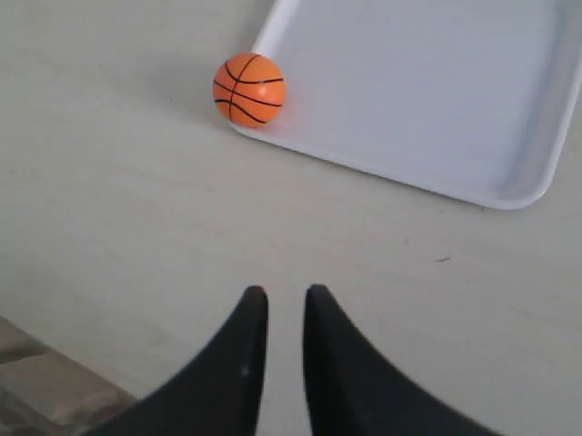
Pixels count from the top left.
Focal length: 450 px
I'm curious how wide the orange ball at (249, 89) is. Reply in plain English.
Around 5.7 cm, I'd say.

Can you tell how far the orange ball at (249, 89) is from the camera? Reply in plain English.
Approximately 34.2 cm.

Estimate the real-world distance between the white tray at (509, 195) and the orange ball at (249, 89). Reply in plain English.
Straight line: 20.2 cm.

